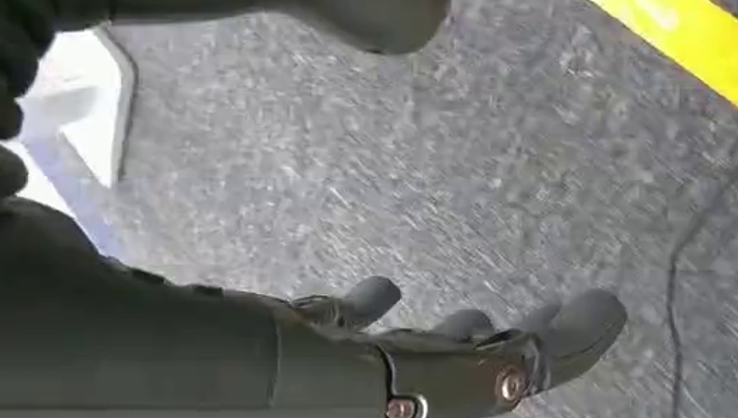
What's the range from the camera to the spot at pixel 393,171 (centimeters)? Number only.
82.7
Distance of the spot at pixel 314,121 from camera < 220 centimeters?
yes
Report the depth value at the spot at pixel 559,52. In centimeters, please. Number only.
61.7
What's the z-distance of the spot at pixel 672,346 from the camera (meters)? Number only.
0.614
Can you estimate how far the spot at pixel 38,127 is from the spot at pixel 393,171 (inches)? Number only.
30.2
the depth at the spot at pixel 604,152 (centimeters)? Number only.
61.1
